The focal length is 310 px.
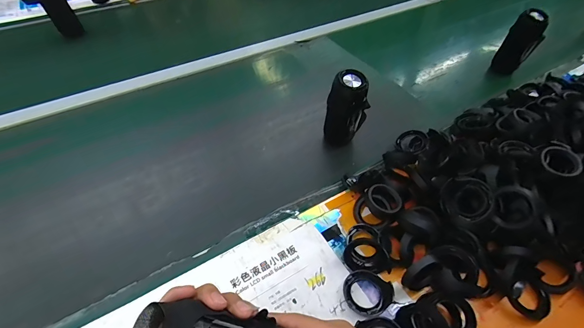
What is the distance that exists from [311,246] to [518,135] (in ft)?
1.367

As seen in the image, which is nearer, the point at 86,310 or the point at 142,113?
the point at 86,310

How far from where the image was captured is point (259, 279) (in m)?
0.455

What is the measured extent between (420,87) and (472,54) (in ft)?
0.817

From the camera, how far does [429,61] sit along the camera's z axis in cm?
103.2

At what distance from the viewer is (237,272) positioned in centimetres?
46.0

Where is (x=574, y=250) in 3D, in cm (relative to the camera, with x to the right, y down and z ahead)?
(40.5, 12.4, 44.7)

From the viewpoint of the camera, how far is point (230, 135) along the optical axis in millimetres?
682

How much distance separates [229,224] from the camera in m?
0.555

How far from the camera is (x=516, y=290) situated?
435 millimetres

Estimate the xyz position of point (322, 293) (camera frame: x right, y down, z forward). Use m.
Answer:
(0.044, 0.184, 0.442)

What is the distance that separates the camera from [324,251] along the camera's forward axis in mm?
483

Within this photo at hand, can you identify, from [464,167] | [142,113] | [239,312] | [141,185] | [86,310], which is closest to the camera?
[239,312]

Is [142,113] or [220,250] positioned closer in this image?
[220,250]

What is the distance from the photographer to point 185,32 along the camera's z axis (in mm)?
1417

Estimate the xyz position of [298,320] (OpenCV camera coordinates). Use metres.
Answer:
(0.006, 0.159, 0.316)

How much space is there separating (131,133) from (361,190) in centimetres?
70.5

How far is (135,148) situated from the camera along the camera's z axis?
911 mm

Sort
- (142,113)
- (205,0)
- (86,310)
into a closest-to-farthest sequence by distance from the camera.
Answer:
(86,310)
(142,113)
(205,0)

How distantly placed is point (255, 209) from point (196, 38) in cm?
117.6

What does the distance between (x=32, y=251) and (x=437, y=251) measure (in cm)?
132.2

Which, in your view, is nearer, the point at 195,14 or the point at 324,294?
the point at 324,294

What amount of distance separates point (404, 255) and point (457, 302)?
8.3 cm
